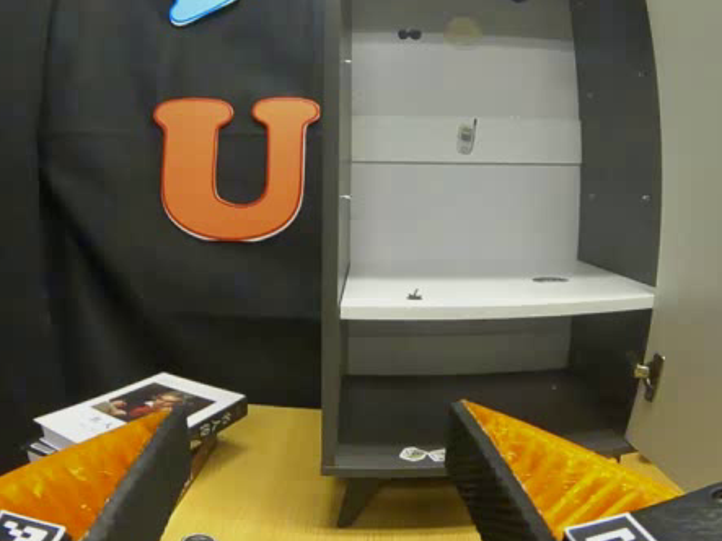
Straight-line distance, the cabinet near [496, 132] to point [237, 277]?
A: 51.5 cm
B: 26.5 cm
A
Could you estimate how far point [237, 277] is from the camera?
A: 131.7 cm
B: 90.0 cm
B
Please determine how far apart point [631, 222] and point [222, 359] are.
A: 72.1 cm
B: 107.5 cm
A
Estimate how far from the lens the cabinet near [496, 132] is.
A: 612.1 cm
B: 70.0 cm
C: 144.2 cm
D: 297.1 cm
B
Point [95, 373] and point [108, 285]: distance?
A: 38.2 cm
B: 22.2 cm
B
